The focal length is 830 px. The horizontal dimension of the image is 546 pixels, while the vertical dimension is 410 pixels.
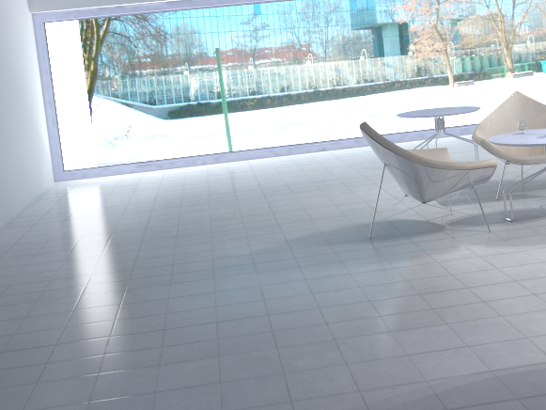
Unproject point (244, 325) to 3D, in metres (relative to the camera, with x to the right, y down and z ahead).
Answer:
(-0.13, 0.56, 3.97)

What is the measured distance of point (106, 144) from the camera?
11.7m

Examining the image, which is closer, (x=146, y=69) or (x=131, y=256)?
(x=131, y=256)

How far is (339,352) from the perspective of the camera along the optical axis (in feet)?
11.4

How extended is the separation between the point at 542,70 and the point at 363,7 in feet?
9.36

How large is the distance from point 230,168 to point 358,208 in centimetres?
337

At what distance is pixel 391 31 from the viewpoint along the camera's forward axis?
1178 cm

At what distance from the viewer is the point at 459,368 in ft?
10.4

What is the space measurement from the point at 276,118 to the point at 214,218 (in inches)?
210

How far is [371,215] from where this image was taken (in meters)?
6.14

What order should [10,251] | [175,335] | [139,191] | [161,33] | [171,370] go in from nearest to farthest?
1. [171,370]
2. [175,335]
3. [10,251]
4. [139,191]
5. [161,33]

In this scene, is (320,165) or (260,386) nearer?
(260,386)

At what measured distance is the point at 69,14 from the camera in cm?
979

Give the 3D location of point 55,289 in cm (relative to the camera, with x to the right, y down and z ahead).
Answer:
(-128, 49, 505)

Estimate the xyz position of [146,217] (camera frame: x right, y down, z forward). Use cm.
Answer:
(-106, 10, 708)

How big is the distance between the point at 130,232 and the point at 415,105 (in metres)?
6.54

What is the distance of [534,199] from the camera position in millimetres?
6061

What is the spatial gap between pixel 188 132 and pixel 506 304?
330 inches

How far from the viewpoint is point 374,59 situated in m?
11.8

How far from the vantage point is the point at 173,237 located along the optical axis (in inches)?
242

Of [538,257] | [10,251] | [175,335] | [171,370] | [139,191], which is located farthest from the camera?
[139,191]

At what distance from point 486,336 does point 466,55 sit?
9089 mm

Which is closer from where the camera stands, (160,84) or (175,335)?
(175,335)
